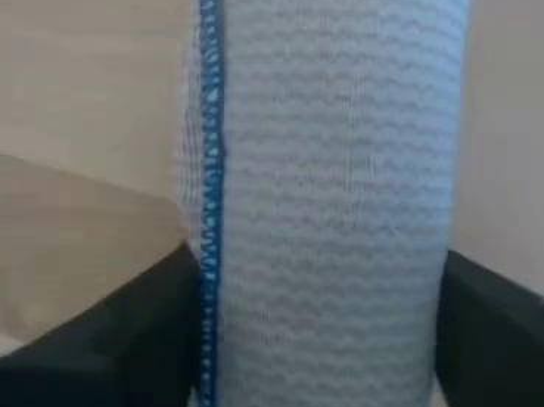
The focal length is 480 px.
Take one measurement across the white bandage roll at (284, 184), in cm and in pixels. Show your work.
Real size ≈ 5.4 cm
Endpoints: (179, 178), (452, 194)
Apparent size = √((452 − 179)² + (194 − 178)²) = 273 px
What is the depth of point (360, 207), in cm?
8.1
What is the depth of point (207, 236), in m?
0.09
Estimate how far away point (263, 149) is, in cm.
8.3
